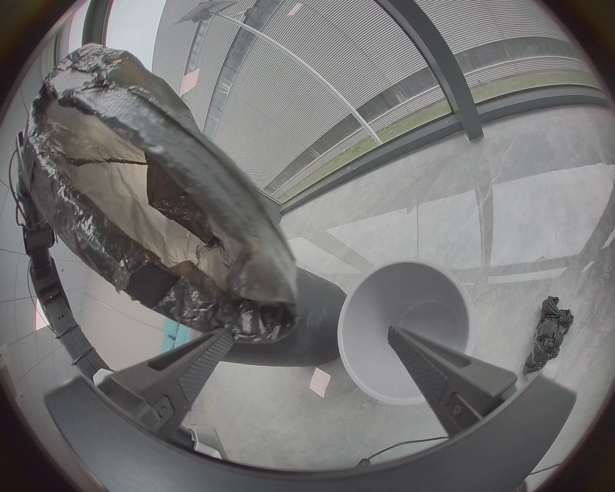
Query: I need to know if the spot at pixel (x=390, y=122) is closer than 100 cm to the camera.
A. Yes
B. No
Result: A
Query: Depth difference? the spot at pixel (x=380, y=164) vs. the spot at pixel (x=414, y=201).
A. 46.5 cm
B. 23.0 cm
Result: B
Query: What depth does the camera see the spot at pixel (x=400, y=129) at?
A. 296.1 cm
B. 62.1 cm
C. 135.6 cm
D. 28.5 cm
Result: B
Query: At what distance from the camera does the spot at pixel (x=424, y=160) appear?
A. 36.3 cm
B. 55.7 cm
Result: B
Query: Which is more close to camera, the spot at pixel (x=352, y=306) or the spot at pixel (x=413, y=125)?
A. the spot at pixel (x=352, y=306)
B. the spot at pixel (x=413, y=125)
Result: A
